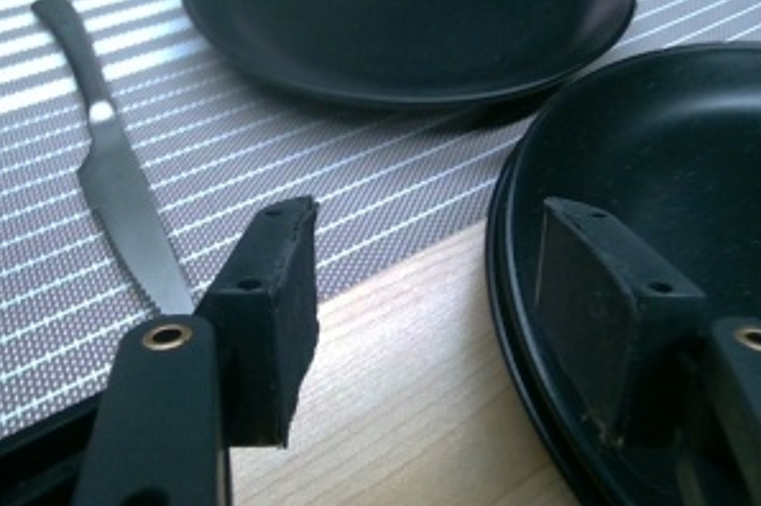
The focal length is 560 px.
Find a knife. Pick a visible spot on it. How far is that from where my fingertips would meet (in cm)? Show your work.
Where the fingertips would meet: pixel (424, 247), depth ≈ 11.4 cm
Knife: pixel (123, 187), depth ≈ 19.8 cm
Ahead = object depth - fingertip depth = 19.8 - 11.4 = 8.4 cm
Right of the fingertips ≈ -10.1 cm
Down from the fingertips ≈ -1.6 cm
Straight-line distance = √(ahead² + right² + down²) = √(8.4² + (-10.1)² + (-1.6)²) = 13.2 cm
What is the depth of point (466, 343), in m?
0.165
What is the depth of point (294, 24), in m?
0.262
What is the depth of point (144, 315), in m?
0.169
